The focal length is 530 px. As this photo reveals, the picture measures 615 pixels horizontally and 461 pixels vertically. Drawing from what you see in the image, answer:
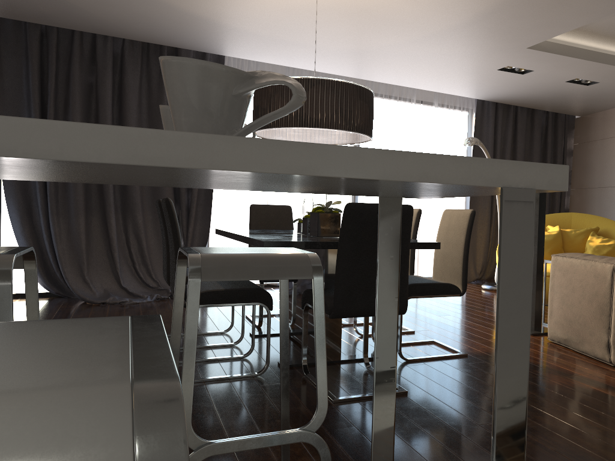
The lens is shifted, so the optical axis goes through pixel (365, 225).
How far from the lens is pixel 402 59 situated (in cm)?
539

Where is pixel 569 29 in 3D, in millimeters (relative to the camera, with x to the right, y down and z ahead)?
(1698, -1632, 4406)

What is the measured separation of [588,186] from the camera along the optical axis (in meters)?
7.87

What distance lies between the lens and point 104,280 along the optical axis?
509 cm

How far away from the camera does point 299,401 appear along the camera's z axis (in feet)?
8.32

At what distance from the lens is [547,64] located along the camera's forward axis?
5416 mm

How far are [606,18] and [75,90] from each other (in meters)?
4.88

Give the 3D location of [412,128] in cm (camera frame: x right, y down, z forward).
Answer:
(64, -132, 720)

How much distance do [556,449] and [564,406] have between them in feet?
1.76

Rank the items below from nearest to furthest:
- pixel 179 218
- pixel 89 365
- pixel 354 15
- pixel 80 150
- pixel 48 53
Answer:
pixel 89 365, pixel 80 150, pixel 354 15, pixel 48 53, pixel 179 218

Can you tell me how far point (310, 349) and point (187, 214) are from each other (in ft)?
9.48

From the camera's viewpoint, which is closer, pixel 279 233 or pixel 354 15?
pixel 279 233

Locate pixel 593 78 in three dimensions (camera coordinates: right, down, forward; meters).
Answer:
(2.55, -1.64, 5.91)

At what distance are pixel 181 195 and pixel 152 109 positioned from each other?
0.92 m

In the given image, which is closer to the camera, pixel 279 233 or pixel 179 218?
pixel 279 233

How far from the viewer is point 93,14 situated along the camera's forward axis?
173 inches

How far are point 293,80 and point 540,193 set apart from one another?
3775mm

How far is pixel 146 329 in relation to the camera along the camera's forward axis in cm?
49

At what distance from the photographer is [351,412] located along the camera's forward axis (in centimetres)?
242

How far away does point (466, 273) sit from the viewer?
11.3 ft

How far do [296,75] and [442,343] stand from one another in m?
3.98

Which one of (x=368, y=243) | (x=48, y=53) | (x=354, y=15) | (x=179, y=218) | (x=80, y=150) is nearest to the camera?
(x=80, y=150)

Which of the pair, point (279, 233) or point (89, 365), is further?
point (279, 233)
